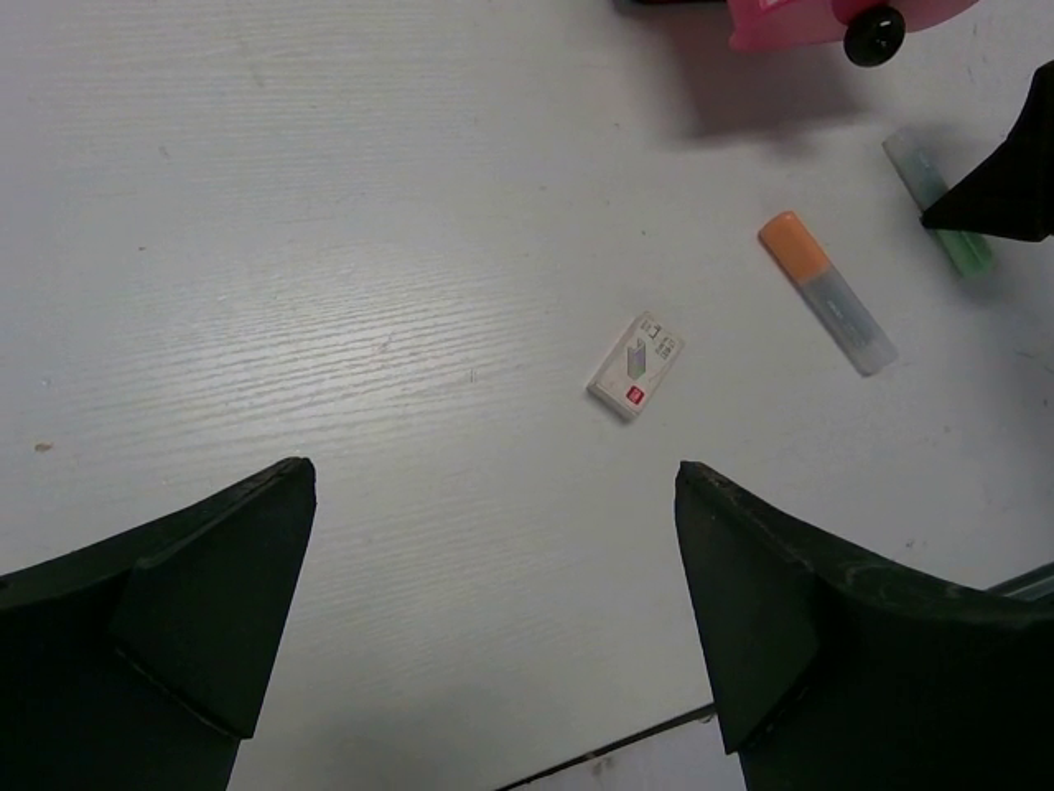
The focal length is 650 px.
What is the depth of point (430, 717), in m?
0.309
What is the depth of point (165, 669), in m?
0.088
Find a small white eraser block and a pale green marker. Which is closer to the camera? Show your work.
Small white eraser block: at (631, 374), depth ~ 35.5 cm
Pale green marker: at (967, 248), depth ~ 44.5 cm
Compare the depths: 35.5 < 44.5
Answer: small white eraser block
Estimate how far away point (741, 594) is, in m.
0.104
